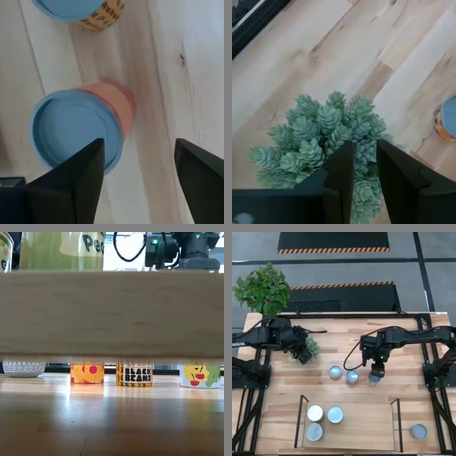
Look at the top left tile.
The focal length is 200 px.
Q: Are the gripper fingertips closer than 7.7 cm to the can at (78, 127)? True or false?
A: true
